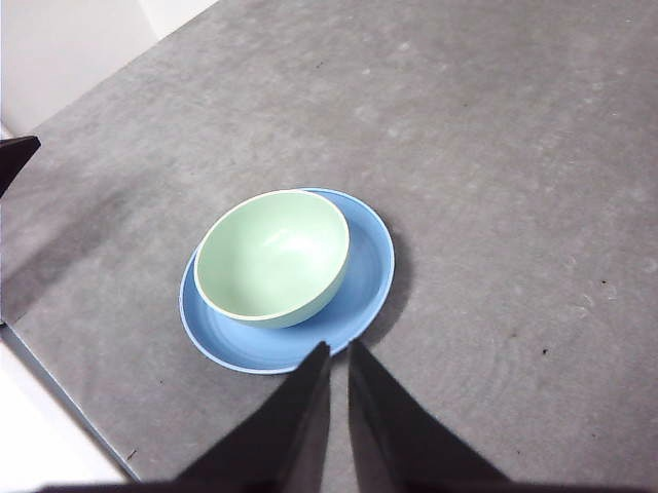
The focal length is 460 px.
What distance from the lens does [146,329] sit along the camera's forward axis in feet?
1.45

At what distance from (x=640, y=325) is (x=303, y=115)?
43.5 centimetres

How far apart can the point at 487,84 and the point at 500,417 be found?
39.8 centimetres

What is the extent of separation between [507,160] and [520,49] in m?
0.20

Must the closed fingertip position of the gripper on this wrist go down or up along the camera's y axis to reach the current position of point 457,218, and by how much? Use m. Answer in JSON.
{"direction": "up", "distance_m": 0.056}

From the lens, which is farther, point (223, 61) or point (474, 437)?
point (223, 61)

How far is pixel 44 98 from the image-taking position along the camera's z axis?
1.32 metres

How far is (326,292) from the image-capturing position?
1.188ft

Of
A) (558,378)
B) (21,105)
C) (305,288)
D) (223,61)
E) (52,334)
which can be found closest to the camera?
(558,378)

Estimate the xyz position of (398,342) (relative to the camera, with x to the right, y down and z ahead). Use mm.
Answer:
(50, 80, 381)

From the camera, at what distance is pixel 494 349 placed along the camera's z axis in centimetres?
36.1

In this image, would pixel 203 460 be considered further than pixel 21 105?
No

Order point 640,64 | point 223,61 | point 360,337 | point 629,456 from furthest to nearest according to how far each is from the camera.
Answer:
point 223,61, point 640,64, point 360,337, point 629,456

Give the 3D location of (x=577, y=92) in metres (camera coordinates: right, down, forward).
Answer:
(0.268, -0.170, 0.520)

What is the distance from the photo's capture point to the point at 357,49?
67.3 centimetres

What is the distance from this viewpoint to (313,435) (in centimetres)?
9.0

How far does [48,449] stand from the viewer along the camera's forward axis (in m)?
0.39

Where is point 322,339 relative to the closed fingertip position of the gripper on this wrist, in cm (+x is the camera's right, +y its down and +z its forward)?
(-1.4, 5.0, 26.8)

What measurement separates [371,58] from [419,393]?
48.1 centimetres

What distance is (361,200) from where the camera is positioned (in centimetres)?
48.9

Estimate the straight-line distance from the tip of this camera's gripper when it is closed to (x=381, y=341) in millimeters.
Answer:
269

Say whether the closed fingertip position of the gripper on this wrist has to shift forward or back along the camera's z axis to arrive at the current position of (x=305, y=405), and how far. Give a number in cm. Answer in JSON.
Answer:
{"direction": "back", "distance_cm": 3.6}

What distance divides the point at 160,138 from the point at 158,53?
24.6cm

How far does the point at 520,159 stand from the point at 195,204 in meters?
0.36

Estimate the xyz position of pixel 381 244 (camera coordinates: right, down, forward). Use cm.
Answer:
(4.1, 0.0, 42.4)

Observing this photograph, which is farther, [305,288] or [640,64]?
[640,64]

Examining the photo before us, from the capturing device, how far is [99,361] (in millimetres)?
431
